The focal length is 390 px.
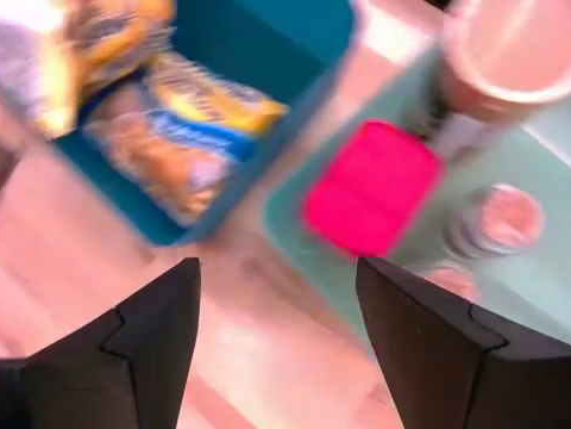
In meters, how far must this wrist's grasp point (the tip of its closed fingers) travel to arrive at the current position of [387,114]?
0.139

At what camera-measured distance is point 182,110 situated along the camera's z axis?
25.4 centimetres

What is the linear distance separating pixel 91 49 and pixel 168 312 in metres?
0.223

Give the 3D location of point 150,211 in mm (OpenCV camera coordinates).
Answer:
(-92, -2, 256)

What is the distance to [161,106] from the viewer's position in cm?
25.8

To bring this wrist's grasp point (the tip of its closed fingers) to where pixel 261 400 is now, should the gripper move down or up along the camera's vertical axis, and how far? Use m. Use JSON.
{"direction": "down", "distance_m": 0.108}

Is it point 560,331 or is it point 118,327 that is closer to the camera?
point 118,327

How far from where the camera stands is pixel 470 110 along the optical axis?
0.181 m

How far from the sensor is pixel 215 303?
273 millimetres

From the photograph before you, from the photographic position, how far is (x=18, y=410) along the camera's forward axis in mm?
34

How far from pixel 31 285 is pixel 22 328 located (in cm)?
3.3

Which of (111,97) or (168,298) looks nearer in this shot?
(168,298)

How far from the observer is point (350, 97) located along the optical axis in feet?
0.947

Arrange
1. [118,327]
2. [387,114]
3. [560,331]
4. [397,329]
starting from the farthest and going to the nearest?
1. [560,331]
2. [387,114]
3. [397,329]
4. [118,327]

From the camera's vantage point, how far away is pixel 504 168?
0.898ft

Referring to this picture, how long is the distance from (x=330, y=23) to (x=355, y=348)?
21.6cm

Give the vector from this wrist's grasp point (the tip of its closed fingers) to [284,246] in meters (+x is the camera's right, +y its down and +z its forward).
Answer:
(-0.002, 0.000, 0.108)

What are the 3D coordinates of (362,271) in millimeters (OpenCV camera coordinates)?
(22, 16, 114)

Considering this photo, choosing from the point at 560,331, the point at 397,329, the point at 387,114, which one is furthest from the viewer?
the point at 560,331

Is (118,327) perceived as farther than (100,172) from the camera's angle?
No

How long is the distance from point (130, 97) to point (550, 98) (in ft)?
0.808

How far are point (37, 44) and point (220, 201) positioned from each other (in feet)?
0.453

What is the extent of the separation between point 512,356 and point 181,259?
0.244 metres

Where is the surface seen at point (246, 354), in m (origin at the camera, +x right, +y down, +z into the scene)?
(-0.027, 0.096, 0.267)

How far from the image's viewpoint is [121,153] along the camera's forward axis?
267mm

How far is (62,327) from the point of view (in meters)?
0.278

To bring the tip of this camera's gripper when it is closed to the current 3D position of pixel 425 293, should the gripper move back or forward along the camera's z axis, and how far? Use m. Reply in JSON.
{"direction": "back", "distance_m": 0.022}
